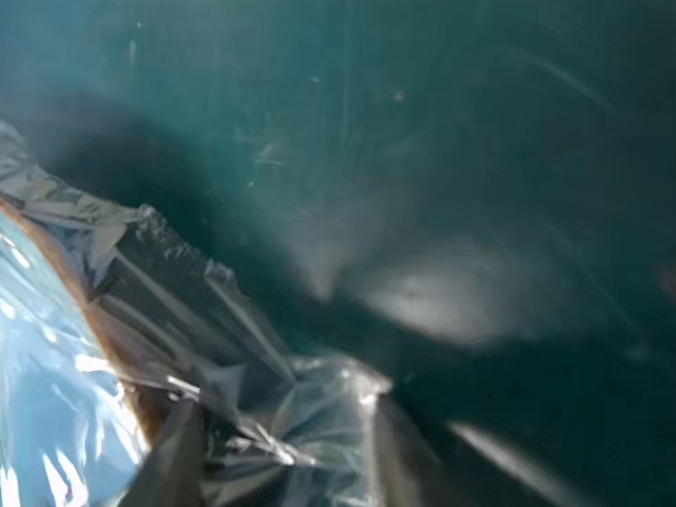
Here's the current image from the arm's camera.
Prompt: nearer the camera? point (216,175) or point (506,142)
A: point (216,175)
B: point (506,142)
Response: B: point (506,142)

Prompt: Tell me the distance between point (216,175) and point (506,142).
A: 0.07 m
B: 0.04 m
Response: A: 0.07 m

Prompt: How far off is point (77,135) from whoever took this picture?
A: 0.07 m
B: 0.14 m
Response: B: 0.14 m

Prompt: What's the depth to point (651,220)? No need to be exact.
Response: 0.07 m

Prompt: Looking at this photo, what's the depth of point (601,378)?
A: 0.50 m
B: 0.08 m
C: 0.27 m
D: 0.15 m
Response: B: 0.08 m

Prompt: What's the range from the camera to point (141,421)?
A: 0.10 m
B: 0.05 m
C: 0.02 m
D: 0.22 m
Response: A: 0.10 m

Prompt: How far back from the lens is point (108,413)?
A: 0.06 m
B: 0.12 m
Response: B: 0.12 m

